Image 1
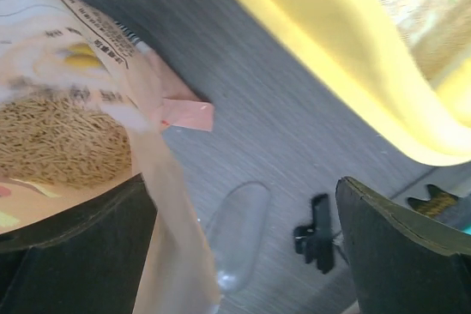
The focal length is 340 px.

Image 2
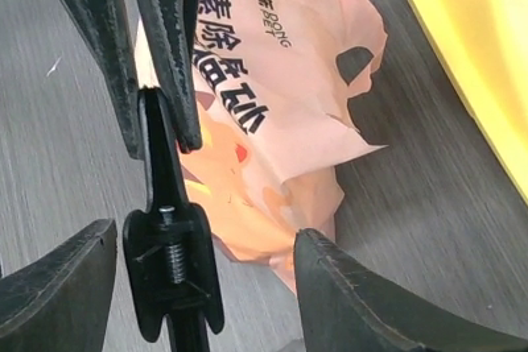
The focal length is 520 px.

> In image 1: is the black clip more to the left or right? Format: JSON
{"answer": "right"}
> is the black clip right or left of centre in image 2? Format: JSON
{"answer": "left"}
